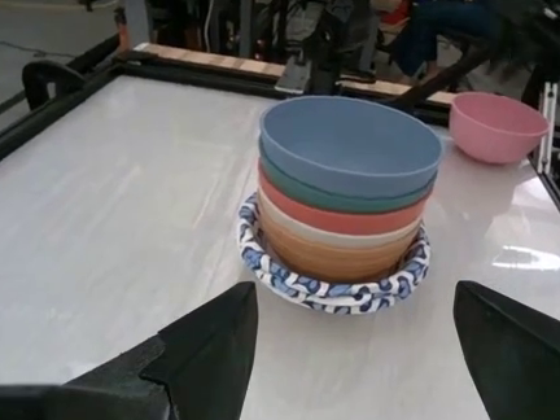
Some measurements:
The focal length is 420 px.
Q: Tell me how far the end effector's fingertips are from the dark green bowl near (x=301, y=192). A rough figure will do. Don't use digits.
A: two hundred six millimetres
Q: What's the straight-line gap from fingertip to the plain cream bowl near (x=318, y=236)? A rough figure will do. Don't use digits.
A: two hundred fourteen millimetres
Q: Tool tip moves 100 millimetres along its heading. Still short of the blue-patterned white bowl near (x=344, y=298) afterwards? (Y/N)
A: Y
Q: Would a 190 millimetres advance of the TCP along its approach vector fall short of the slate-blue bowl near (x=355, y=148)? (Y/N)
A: Y
